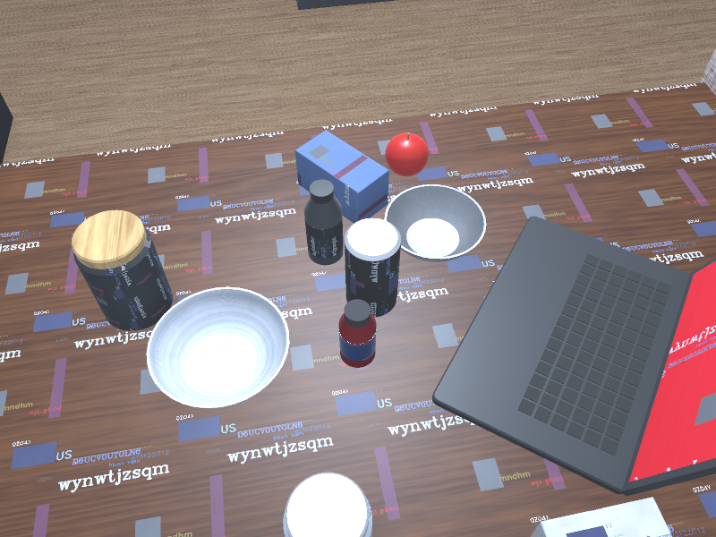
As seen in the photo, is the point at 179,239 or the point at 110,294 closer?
the point at 110,294

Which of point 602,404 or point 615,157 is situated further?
point 615,157

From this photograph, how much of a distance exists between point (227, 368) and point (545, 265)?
0.433 metres

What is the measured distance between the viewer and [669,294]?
2.753 ft

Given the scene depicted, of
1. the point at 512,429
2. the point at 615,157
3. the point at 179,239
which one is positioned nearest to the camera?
the point at 512,429

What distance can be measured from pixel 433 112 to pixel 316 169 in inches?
69.39

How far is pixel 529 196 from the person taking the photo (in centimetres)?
96.7

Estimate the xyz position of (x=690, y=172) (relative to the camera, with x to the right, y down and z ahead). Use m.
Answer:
(0.508, -0.147, 0.998)

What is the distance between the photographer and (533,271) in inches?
33.98

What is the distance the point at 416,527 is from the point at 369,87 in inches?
88.68

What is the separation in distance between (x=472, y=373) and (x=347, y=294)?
181mm

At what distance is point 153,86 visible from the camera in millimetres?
2694

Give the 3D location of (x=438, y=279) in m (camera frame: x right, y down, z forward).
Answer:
(0.107, 0.015, 0.871)

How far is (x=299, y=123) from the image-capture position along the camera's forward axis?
2.538 meters

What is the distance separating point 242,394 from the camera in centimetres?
75.1

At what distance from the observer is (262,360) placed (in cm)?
78.7

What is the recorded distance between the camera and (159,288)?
2.613 feet

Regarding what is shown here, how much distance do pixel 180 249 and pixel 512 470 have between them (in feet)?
1.707

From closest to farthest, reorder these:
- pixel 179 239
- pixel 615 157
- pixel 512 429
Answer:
pixel 512 429, pixel 179 239, pixel 615 157

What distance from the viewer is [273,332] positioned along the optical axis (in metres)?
0.795

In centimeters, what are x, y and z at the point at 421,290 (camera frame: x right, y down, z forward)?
(8.3, 2.9, 85.9)

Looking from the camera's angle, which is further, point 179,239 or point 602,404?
point 179,239

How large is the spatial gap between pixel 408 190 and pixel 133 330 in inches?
16.19
